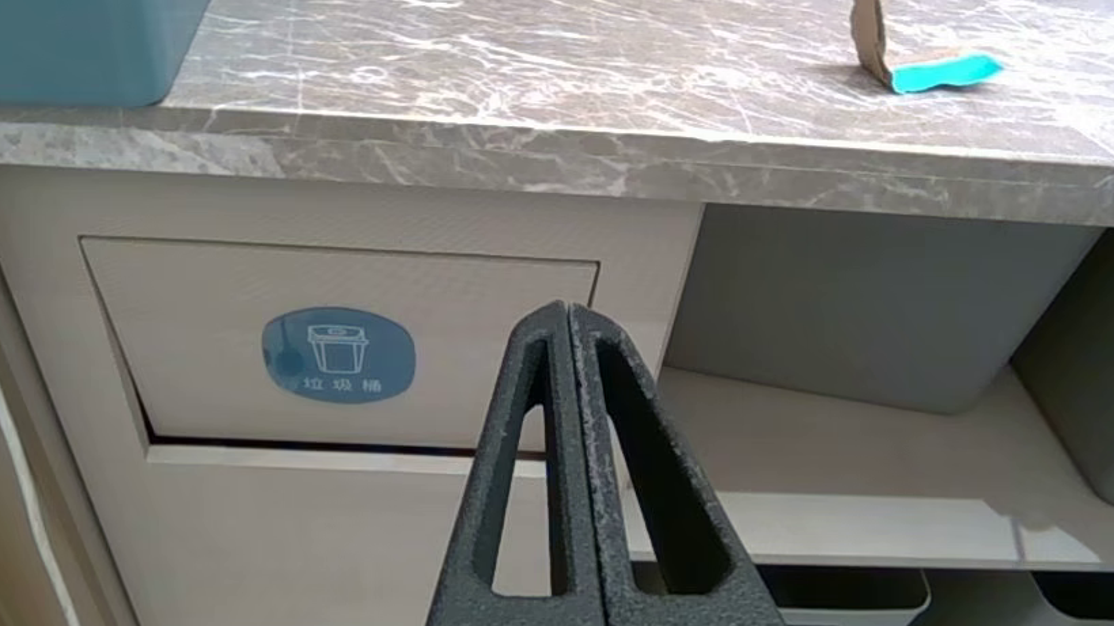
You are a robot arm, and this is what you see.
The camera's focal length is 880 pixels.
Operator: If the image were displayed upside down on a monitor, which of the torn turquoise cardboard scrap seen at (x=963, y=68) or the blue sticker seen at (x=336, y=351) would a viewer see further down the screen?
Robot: The torn turquoise cardboard scrap
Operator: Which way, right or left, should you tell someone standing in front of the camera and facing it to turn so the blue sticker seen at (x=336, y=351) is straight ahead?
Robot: Right
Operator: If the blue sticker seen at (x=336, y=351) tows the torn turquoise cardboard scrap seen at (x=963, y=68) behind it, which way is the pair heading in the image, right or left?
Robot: Left
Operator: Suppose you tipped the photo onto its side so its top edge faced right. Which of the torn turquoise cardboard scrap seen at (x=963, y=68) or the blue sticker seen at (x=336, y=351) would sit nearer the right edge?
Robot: The torn turquoise cardboard scrap
